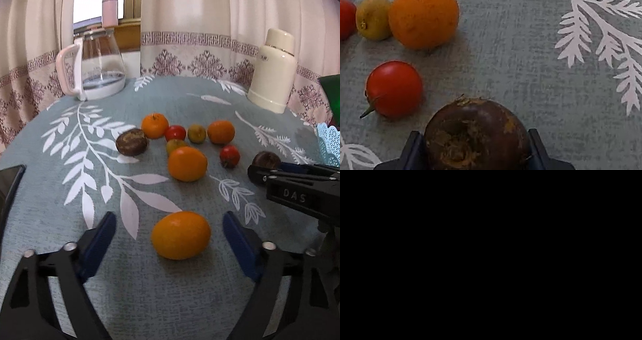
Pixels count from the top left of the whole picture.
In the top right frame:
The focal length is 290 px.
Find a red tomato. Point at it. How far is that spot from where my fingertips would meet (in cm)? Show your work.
Where the fingertips would meet: at (476, 143), depth ≈ 12.9 cm
Red tomato: at (395, 89), depth ≈ 13.0 cm
Ahead = object depth - fingertip depth = 13.0 - 12.9 = 0.1 cm
Right of the fingertips ≈ -3.8 cm
Down from the fingertips ≈ -2.5 cm
Total distance = √(ahead² + right² + down²) = √(0.1² + (-3.8)² + (-2.5)²) = 4.5 cm
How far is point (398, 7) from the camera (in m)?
0.153
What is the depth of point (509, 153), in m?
0.100
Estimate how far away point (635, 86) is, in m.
0.136
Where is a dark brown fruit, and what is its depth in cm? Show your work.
Location: (477, 147)
Edge pixels: (425, 147), (528, 147)
Size in the image = 528 - 425 = 103 px
Real size ≈ 3.9 cm
Depth = focal length × real size / size in the image = 290 × 3.9 / 103 = 11.0 cm
